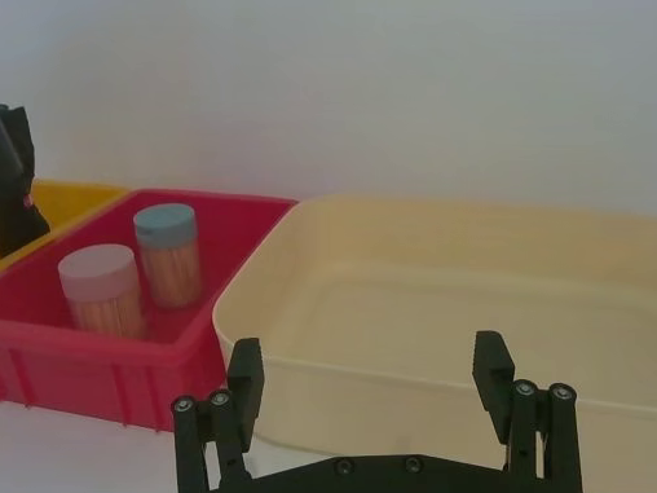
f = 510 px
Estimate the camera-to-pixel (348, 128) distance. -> 46.2 centimeters.
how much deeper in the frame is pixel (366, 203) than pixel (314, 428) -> 16.5 centimeters.
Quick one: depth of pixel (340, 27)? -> 42.4 centimeters.
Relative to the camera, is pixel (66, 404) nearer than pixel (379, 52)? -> Yes.
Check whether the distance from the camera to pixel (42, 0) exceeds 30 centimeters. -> Yes.
